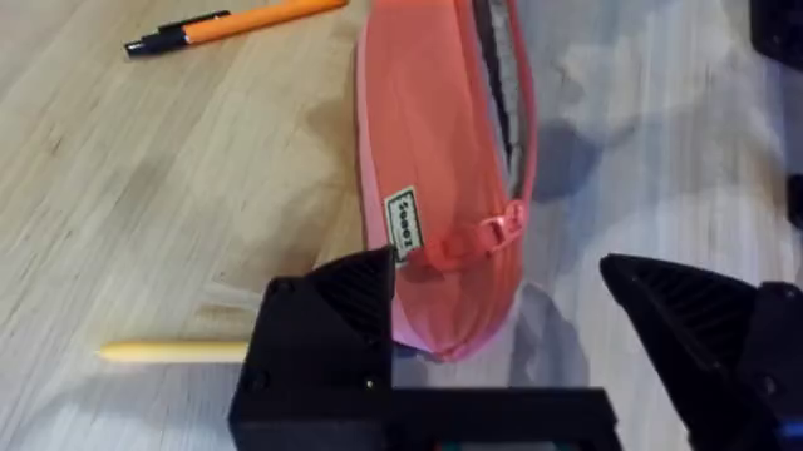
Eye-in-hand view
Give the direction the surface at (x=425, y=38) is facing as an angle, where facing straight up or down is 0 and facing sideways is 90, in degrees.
around 67 deg

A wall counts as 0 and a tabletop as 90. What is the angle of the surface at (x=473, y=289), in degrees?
around 23 deg

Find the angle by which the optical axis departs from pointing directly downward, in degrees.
around 25 deg

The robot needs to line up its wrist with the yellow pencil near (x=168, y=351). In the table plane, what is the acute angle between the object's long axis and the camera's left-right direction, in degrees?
around 1 deg

